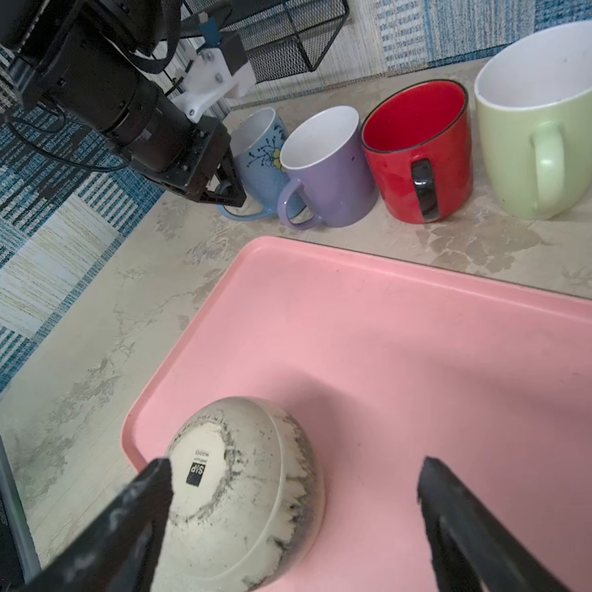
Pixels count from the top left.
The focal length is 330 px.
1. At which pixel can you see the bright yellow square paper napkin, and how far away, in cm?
Can't see any bright yellow square paper napkin.
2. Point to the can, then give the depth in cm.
No can in view.
